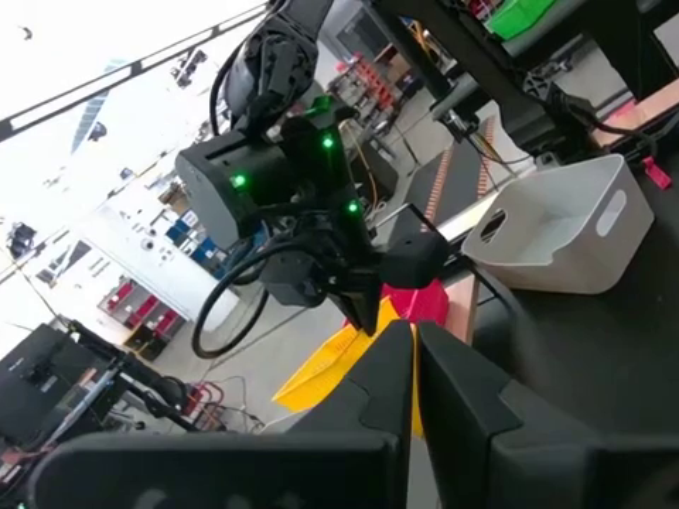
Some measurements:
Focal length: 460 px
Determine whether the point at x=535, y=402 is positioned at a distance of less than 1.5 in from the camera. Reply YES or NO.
NO

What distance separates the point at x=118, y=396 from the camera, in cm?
334.5 cm

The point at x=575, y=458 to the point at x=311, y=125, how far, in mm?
354 mm

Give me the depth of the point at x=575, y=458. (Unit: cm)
3.7 cm

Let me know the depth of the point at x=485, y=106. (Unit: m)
1.032 m

